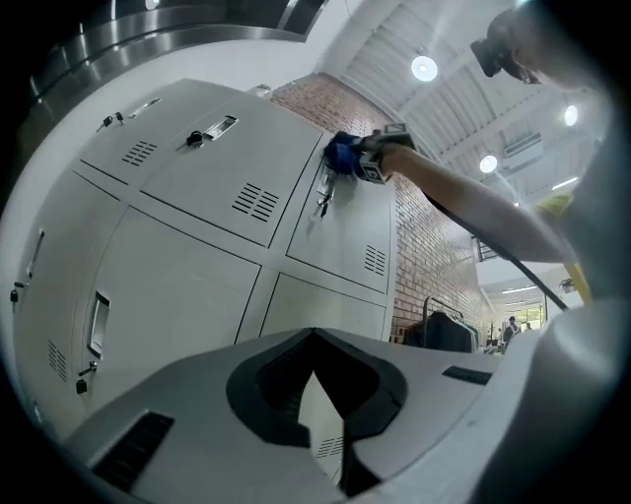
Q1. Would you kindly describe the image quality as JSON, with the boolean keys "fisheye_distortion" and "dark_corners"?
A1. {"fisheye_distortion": true, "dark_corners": true}

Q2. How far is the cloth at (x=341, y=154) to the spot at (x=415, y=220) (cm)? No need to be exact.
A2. 141

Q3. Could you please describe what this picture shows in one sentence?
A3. A wide-angle view from a gripper shows a person reaching towards a bank of pale metal lockers with keys in their locks, in a room with a brick wall and ceiling lights.

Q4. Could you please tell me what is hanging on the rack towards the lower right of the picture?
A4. Dark clothes

